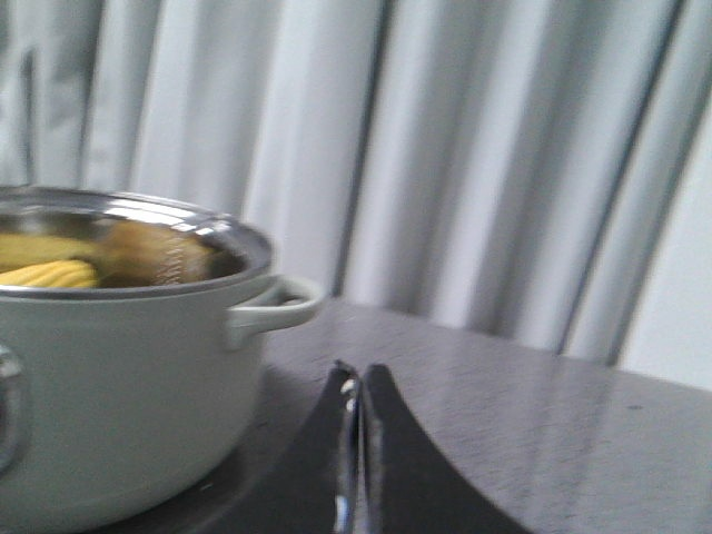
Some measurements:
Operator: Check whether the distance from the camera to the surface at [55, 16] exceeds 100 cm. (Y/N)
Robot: N.
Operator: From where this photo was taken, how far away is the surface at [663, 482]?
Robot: About 42.2 cm from the camera.
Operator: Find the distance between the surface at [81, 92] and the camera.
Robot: I'd say 80.8 cm.
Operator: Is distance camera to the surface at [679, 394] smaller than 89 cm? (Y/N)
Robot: Y.
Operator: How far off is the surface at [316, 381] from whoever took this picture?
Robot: 48.3 cm from the camera.
